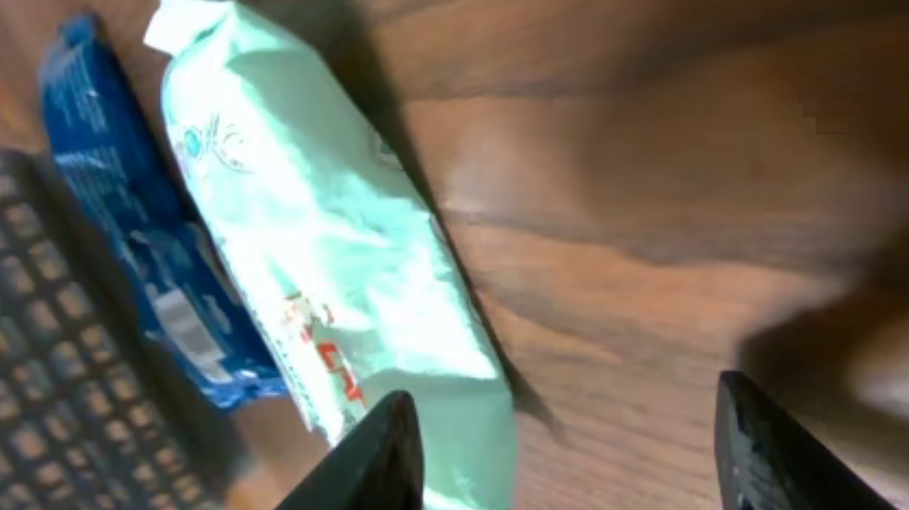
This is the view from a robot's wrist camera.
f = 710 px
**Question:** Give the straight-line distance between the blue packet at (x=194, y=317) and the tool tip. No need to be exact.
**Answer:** 10 in

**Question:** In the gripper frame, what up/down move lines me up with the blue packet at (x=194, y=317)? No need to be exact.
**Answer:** down: 4 in

